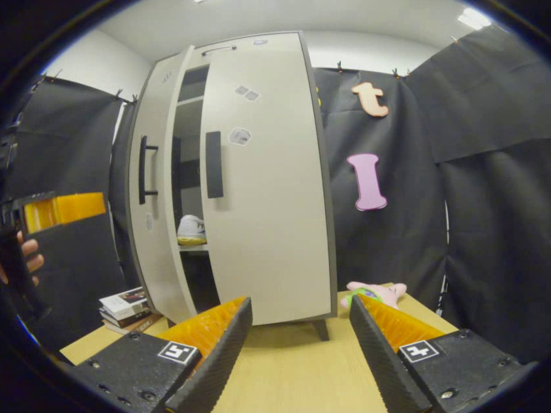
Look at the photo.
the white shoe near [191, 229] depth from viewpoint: 18.2 inches
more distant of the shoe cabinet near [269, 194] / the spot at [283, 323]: the spot at [283, 323]
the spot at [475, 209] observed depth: 24.1 inches
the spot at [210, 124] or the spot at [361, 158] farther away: the spot at [361, 158]
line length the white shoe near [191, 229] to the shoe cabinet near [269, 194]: 8.2 inches
